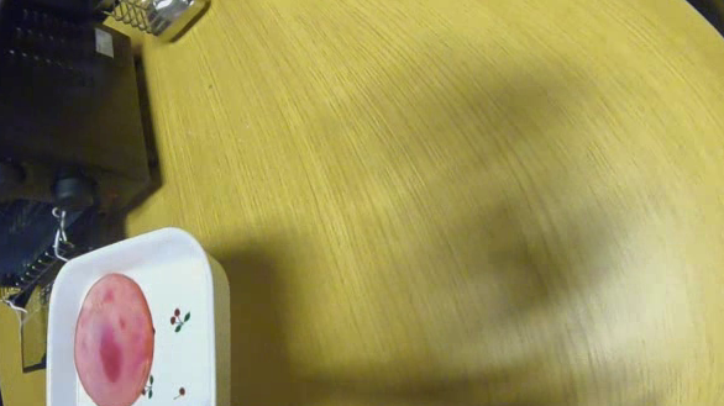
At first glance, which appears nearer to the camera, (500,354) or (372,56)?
(500,354)

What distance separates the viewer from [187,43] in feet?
1.177

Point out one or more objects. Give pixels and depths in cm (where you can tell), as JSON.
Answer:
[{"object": "wooden table", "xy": [471, 198], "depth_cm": 21.4}, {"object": "food", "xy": [114, 342]}, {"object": "toaster oven", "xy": [45, 136], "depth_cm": 22.6}, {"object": "white square plate", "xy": [199, 284]}]

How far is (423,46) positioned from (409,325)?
7.55 inches

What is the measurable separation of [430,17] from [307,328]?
24.5 cm

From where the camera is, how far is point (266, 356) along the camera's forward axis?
24.5 centimetres

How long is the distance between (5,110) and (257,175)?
200mm

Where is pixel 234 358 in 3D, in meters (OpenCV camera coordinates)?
(-0.085, 0.126, 0.255)

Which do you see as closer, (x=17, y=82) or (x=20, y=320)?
(x=17, y=82)

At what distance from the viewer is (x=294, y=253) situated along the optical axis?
0.254 metres

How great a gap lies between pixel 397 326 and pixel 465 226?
7.2cm

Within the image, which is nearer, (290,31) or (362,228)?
(362,228)

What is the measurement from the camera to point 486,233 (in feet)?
0.678

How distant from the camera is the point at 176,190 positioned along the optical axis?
1.047 ft

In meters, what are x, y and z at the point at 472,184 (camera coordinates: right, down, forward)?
(0.061, -0.012, 0.215)

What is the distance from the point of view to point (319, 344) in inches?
9.13

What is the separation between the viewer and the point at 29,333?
417 mm

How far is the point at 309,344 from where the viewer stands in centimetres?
23.5
